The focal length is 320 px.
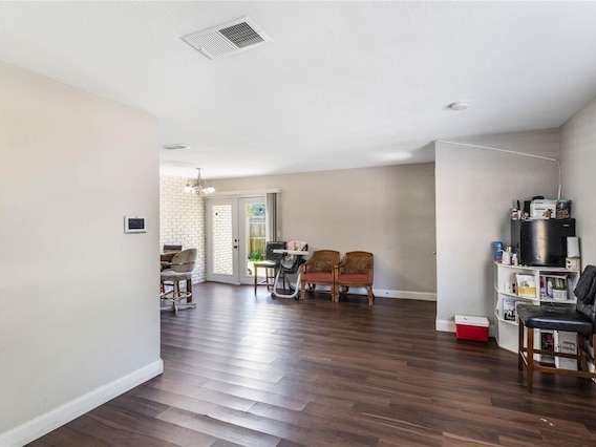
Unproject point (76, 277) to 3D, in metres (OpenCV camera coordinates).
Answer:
(-1.67, 0.41, 2.42)

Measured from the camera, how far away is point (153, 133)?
10.1 feet

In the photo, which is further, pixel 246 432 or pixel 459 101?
pixel 459 101

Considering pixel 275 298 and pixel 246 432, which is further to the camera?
pixel 275 298

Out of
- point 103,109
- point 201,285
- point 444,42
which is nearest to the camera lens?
point 444,42

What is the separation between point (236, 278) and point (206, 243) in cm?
120

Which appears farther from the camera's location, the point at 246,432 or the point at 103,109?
the point at 103,109

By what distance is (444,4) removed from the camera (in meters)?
1.56

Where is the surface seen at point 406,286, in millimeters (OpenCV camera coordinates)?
(2035, 1189, 6001)

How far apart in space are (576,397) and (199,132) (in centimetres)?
430

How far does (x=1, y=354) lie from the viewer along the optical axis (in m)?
2.03

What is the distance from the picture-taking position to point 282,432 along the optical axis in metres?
2.15

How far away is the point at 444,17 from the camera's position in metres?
1.65

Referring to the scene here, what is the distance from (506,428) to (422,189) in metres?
4.33

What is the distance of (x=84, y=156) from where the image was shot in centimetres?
249

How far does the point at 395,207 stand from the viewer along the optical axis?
609 centimetres

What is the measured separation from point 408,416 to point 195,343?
8.20 feet

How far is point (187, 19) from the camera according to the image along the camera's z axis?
1653 millimetres

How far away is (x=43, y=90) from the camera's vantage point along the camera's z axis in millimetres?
2254

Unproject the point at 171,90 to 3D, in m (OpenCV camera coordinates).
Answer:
(-0.99, -1.04, 2.53)

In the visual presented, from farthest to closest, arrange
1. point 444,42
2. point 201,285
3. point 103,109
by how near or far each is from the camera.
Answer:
point 201,285 → point 103,109 → point 444,42

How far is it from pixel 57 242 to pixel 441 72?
9.85 ft

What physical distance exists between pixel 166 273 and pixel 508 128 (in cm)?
521
